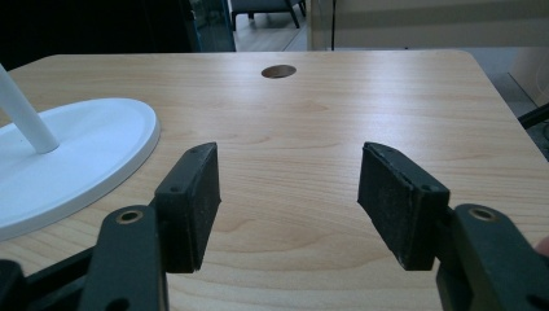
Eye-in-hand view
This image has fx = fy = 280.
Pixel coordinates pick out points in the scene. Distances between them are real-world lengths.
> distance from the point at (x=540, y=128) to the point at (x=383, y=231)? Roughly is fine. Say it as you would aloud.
One hundred fifty-three centimetres
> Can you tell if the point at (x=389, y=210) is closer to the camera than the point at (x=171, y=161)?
Yes
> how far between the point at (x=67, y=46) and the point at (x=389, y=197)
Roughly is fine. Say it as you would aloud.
One hundred fifty-nine centimetres
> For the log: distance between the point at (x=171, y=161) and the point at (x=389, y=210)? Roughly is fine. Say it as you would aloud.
Twenty-one centimetres
